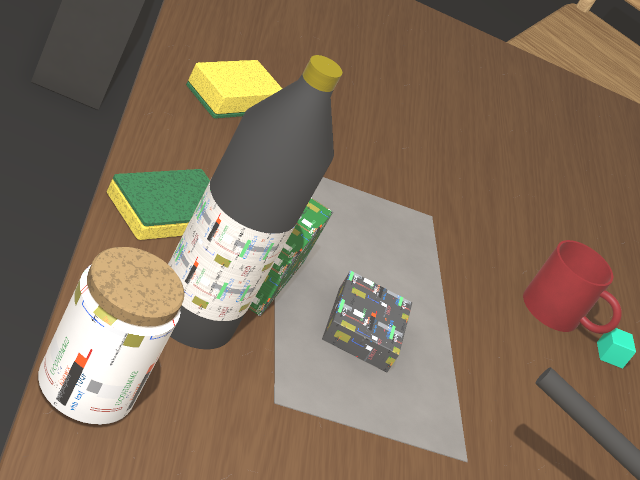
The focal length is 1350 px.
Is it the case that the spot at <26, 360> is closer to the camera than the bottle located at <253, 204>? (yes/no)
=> No.
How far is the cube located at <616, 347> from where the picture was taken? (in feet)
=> 5.1 feet.
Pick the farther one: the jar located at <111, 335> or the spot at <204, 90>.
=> The spot at <204, 90>.
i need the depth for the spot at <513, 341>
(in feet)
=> 5.0 feet.
